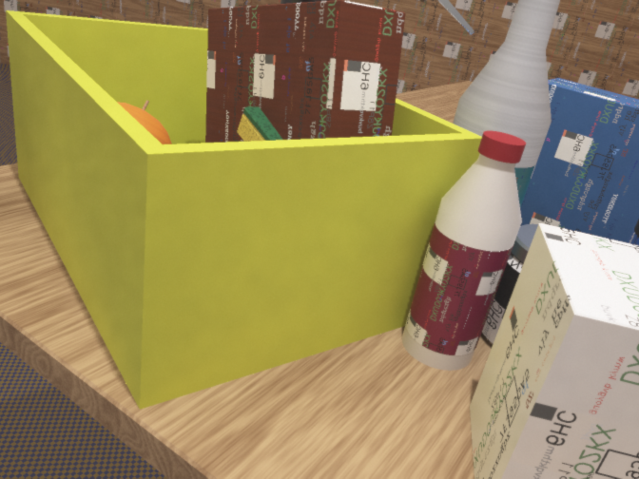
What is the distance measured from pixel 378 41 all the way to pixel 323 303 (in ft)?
0.65

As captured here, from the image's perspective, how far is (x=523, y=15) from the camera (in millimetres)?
418

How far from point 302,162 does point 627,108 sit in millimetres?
340

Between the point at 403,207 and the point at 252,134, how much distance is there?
5.99 inches

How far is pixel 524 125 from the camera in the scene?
42.8cm

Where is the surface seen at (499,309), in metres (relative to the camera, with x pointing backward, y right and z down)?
(-0.466, 0.150, 0.058)

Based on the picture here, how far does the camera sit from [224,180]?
315 mm

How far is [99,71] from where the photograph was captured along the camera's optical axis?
60.6cm

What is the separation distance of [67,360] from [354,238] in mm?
212

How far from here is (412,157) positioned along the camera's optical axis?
15.48 inches

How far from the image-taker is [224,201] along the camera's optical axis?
322mm

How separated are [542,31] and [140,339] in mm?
357

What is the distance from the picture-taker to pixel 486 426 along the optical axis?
0.35m

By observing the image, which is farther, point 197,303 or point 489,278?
point 489,278

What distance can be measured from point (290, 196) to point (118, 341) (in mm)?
152

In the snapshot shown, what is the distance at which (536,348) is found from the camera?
291 millimetres

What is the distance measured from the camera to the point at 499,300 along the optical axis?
466 millimetres

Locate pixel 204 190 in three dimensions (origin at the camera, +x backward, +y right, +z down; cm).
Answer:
(-31.1, -6.2, -2.7)

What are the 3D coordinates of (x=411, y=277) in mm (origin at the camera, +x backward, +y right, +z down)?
(-460, 75, 31)
